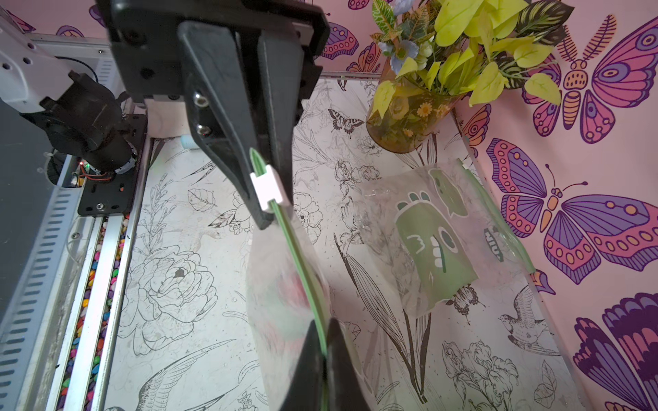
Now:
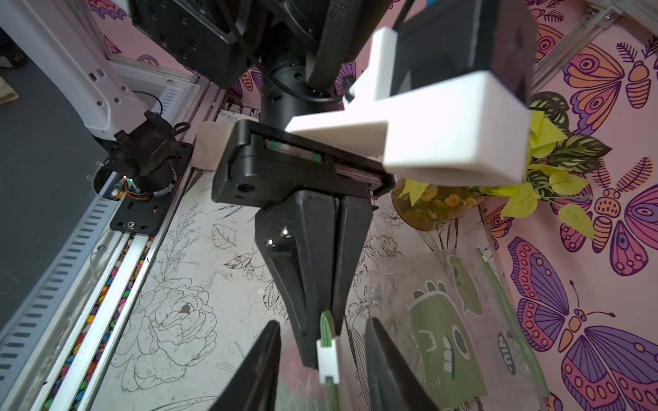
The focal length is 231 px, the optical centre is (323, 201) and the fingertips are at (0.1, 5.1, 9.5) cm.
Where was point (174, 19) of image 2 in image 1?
out of view
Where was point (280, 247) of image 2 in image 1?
[215, 132]
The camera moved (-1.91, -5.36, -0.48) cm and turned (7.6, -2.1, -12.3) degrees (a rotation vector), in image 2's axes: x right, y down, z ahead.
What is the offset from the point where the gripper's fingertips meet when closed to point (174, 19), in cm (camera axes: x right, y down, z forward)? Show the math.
Match in image 1: out of view, so can't triangulate
Depth ≈ 13.5 cm
Right of the camera ≈ -8.7 cm
Down from the camera ≈ -10.0 cm
Offset = (right, down, depth) - fingertips = (-8.7, -10.0, 13.5) - (0.1, 5.1, 9.5) = (-8.8, -15.1, 4.0) cm
Would the fingertips close on that exact spot? no
